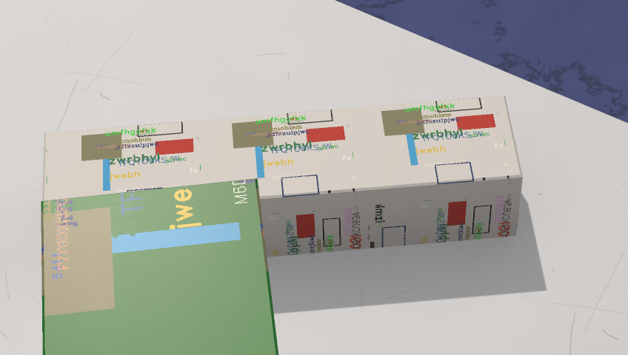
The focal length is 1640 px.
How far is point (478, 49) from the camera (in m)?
2.05
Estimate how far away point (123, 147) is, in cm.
67.6
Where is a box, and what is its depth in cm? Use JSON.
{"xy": [321, 170], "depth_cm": 66.6}
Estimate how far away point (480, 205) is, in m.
0.67
